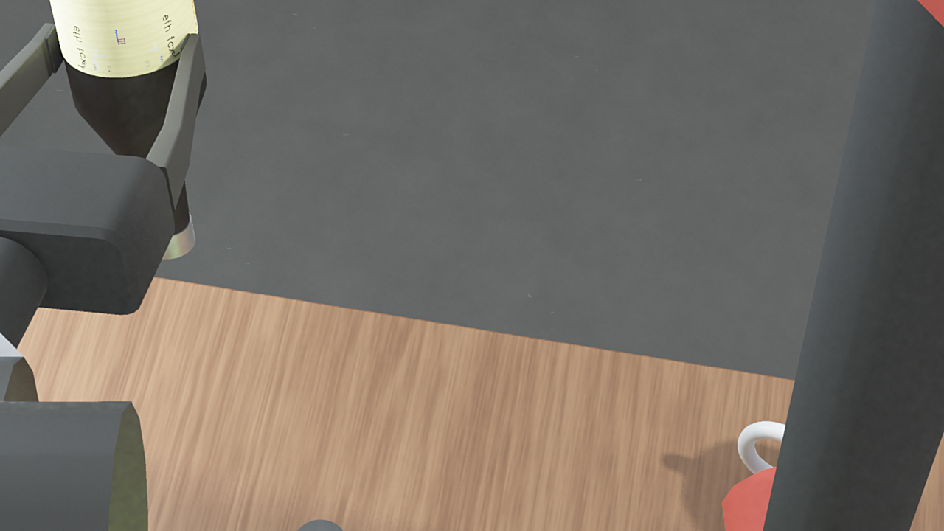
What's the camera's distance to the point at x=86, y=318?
1.34m
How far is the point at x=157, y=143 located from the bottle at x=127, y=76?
0.08m
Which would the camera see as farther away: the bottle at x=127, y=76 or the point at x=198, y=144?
the point at x=198, y=144
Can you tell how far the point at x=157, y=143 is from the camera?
1.08m
